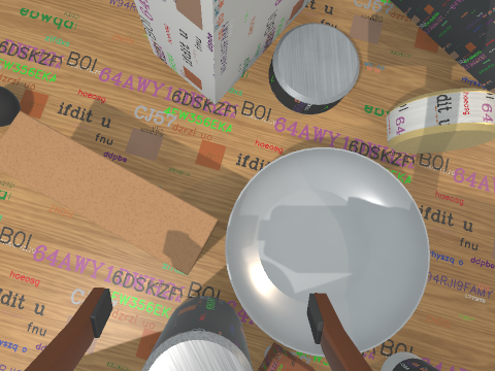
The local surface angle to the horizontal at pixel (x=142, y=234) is 0°.
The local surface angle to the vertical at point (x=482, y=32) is 0°.
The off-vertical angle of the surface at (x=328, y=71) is 90°.
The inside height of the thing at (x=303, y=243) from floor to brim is 0.038 metres.
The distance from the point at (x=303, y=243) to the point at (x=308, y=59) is 0.178 metres.
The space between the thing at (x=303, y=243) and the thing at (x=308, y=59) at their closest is 0.047 metres.
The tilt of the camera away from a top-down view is 9°.
